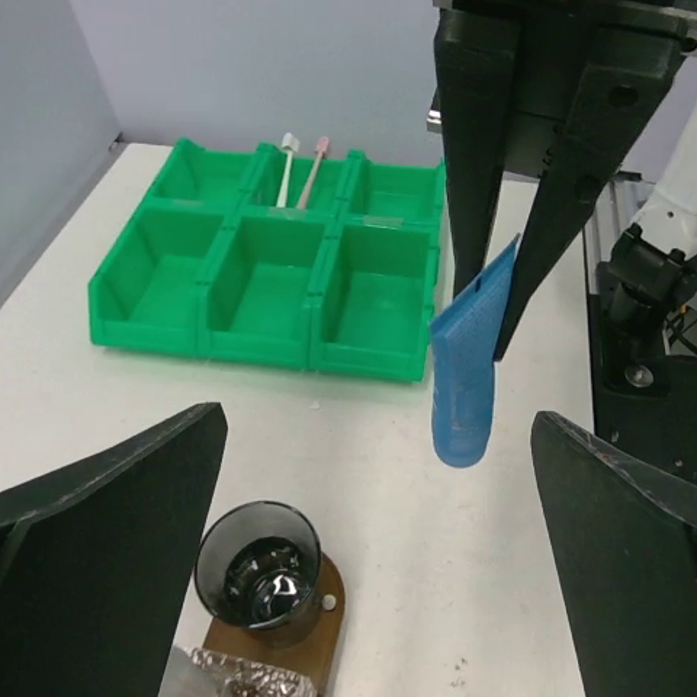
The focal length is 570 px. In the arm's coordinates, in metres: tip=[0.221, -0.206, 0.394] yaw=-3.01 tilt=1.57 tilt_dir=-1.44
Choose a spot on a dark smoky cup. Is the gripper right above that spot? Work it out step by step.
Dark smoky cup: pixel (259, 564)
Going straight down, the gripper lands at: (389, 685)
Error right in the picture: about -0.098 m
Error up in the picture: about 0.065 m
Picture right, in the arm's axes = (cos(yaw), sin(yaw)) = (cos(-3.01), sin(-3.01)) = (-0.991, -0.131)
Picture up, in the arm's axes = (-sin(yaw), cos(yaw)) = (0.131, -0.991)
Move = error right * picture right + error up * picture up = -0.098 * (-0.991, -0.131) + 0.065 * (0.131, -0.991) = (0.106, -0.052) m
New position = tip + move = (0.221, -0.206) + (0.106, -0.052) = (0.327, -0.258) m
Distance to move = sqrt(0.106^2 + (-0.052)^2) = 0.118 m
Lined up (within 0.02 m)? 0.118 >= 0.02, so no
